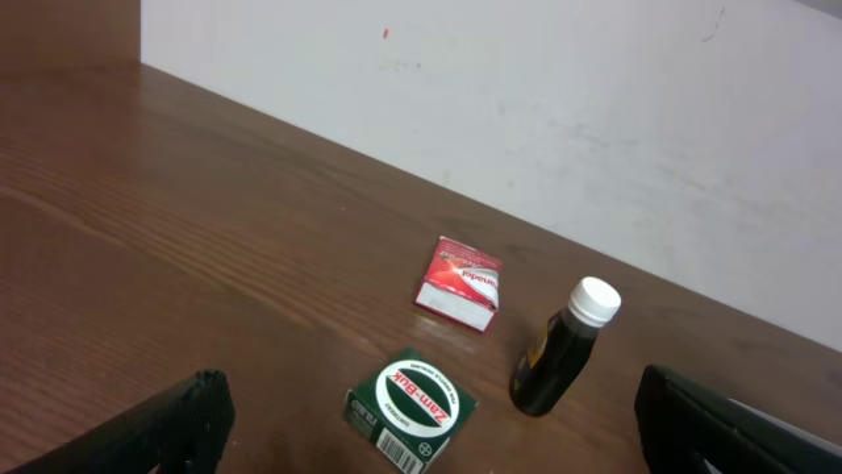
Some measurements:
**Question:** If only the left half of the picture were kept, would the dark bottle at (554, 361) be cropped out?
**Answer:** Yes

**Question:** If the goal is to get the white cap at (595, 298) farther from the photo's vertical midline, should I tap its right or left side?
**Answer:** Left

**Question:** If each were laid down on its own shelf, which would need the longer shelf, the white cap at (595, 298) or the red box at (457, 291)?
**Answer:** The red box

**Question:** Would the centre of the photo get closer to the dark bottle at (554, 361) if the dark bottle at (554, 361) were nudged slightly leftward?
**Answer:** Yes

